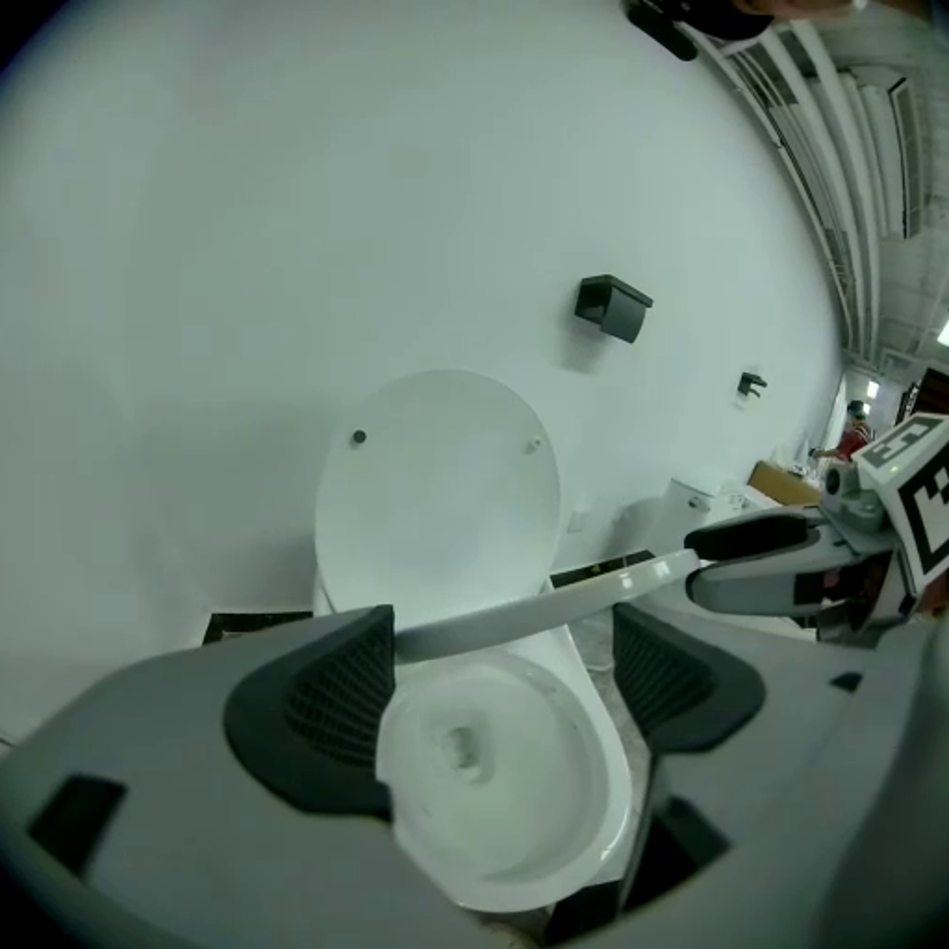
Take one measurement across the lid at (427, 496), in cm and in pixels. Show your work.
Actual size ≈ 35.0 cm
Opposite edges: (315, 523), (555, 466)
Size in pixels = √((555 - 315)² + (523 - 466)²) = 247 px
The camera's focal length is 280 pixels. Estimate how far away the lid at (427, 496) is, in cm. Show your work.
Distance = focal length · actual size / size in pixels = 280 · 35.0 / 247 = 39.7 cm
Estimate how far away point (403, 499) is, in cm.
35.7
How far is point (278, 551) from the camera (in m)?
0.59
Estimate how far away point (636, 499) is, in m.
1.12
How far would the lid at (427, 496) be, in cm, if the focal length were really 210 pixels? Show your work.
Distance = focal length · actual size / size in pixels = 210 · 35.0 / 247 = 29.8 cm
